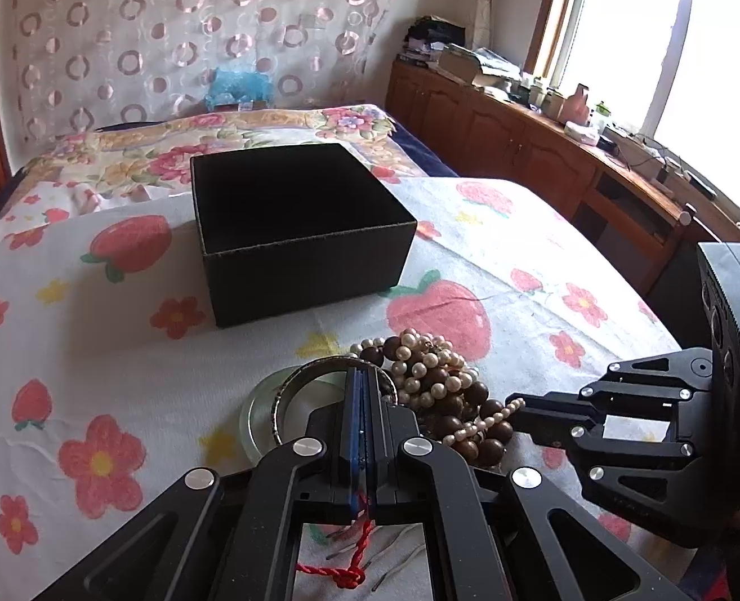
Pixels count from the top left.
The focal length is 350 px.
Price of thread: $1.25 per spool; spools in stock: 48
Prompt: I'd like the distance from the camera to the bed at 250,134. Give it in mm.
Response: 1057

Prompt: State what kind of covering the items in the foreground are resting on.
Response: A white cloth with strawberries and flowers

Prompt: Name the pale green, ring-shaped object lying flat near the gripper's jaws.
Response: A bangle

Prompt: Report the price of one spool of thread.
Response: One spool of thread costs $1.25.

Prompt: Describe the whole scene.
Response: A robot gripper reaches over a patterned cloth holding an empty black box and a pile of beaded jewelry and bangles, with a second gripper at the right. Behind them are a flowery bedspread, a curtain with ring patterns, and a wooden cabinet cluttered with items beneath a bright window.

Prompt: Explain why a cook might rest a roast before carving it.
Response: Resting lets the juices settle back into the meat, so less is lost when it is cut.

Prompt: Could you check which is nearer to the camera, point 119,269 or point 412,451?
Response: point 412,451

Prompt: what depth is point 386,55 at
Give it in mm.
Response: 1818

